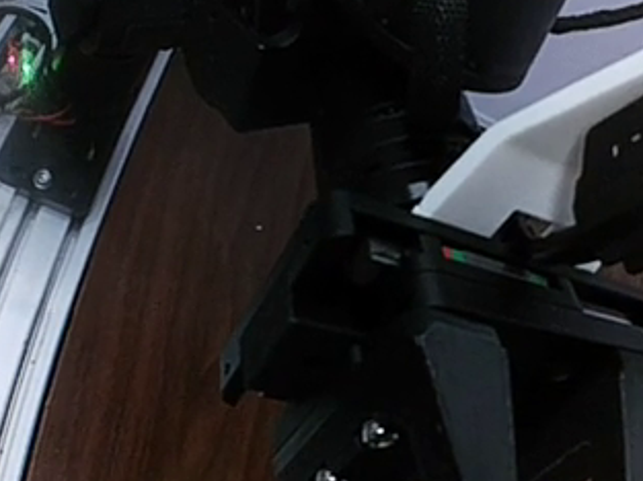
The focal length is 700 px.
Of the point at (255, 379) and the point at (200, 366), the one sitting further away is the point at (200, 366).
In this image, the depth of the point at (9, 350) is roughly 36.7 centimetres.
The point at (40, 167) and the point at (418, 214) differ in depth, and the closer of them is the point at (418, 214).
The distance from the camera to the point at (66, 465) is 35.4 centimetres.
